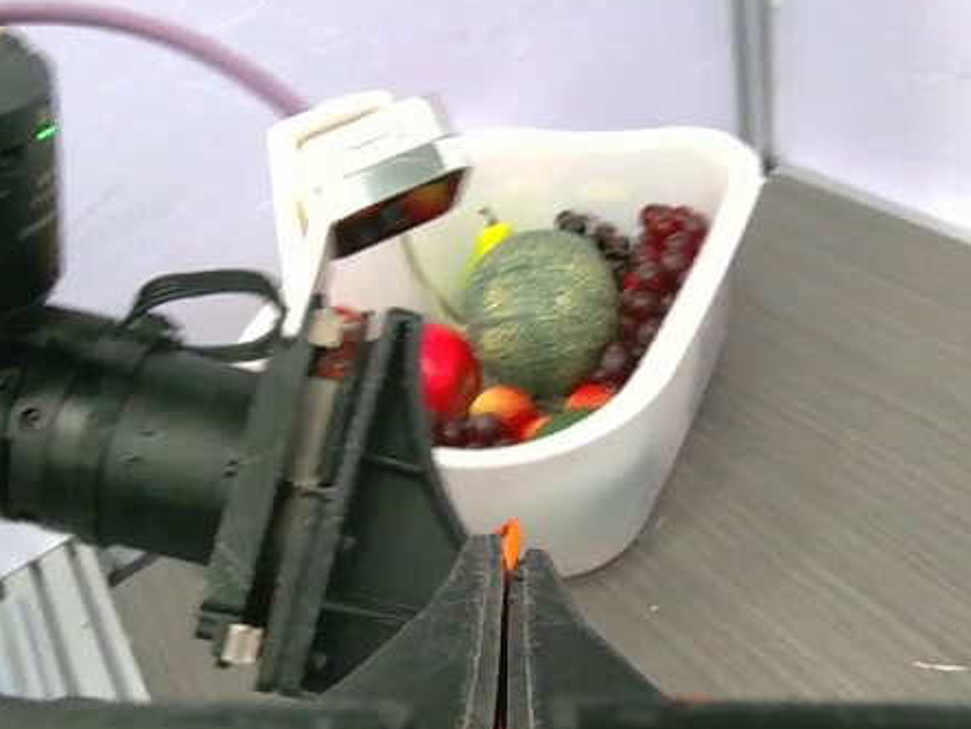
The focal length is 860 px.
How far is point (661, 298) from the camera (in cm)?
57.3
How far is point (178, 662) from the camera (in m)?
0.575
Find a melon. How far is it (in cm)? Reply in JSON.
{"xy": [541, 309], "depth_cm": 57.7}
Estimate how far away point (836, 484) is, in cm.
55.2
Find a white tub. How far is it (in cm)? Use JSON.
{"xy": [585, 484], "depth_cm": 46.3}
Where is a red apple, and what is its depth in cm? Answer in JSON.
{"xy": [453, 382], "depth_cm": 62.5}
